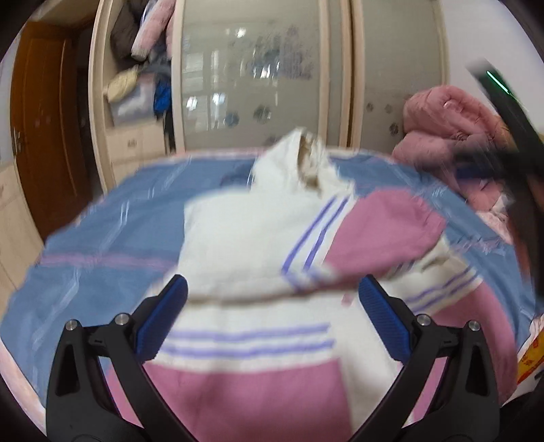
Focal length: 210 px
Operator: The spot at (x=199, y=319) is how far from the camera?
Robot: 0.194 m
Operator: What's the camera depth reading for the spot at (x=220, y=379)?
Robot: 0.138 m
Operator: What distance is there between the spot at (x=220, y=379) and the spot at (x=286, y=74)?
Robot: 1.152 m
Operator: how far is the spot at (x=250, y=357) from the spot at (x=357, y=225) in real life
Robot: 0.221 m
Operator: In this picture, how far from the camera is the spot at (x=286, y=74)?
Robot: 0.887 m
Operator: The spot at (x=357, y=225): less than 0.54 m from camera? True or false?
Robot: true
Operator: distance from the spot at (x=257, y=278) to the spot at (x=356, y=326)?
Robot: 0.129 m
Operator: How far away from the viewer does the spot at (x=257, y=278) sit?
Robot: 0.219 m
